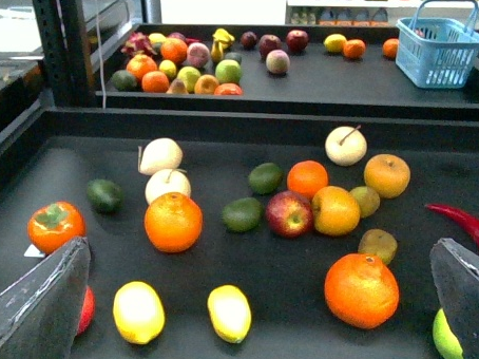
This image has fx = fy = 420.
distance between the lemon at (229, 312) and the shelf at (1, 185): 57.2 cm
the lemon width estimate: 5.7 cm
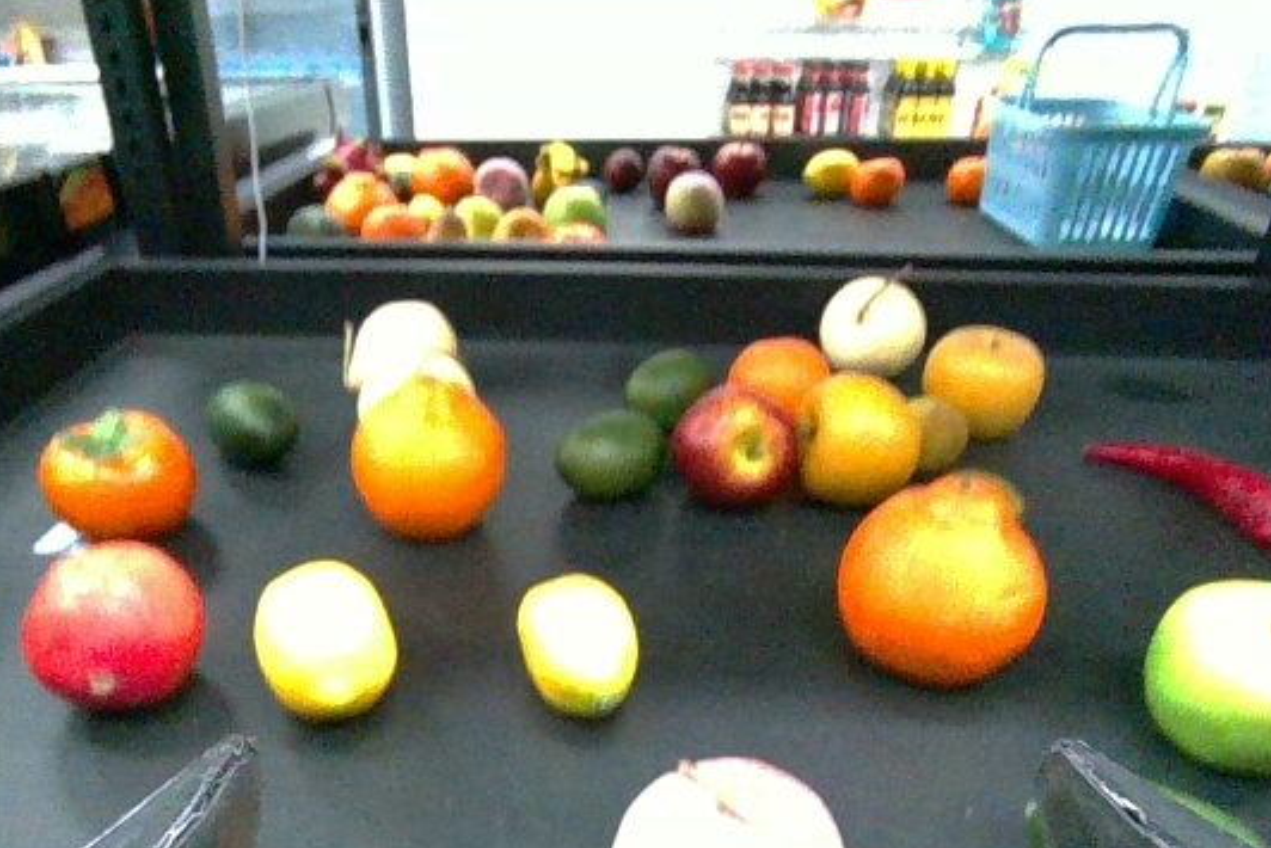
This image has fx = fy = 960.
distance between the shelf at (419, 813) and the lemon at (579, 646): 10.7 cm
